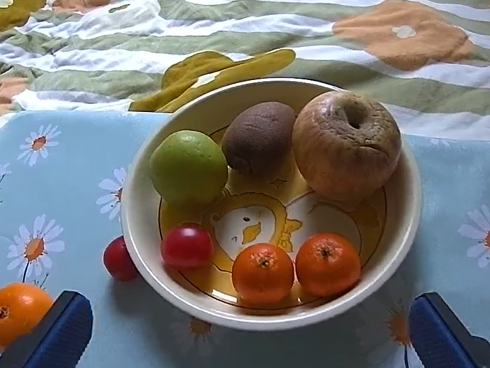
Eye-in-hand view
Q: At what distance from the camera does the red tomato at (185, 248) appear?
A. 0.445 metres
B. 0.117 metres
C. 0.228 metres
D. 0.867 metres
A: C
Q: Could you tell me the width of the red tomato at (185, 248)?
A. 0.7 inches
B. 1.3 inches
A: B
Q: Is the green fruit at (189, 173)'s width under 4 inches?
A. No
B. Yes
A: B
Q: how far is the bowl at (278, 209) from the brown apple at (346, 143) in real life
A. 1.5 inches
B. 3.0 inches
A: B
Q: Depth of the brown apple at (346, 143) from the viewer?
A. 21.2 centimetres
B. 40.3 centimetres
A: A
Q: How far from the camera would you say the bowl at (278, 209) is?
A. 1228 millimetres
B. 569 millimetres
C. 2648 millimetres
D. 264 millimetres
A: D
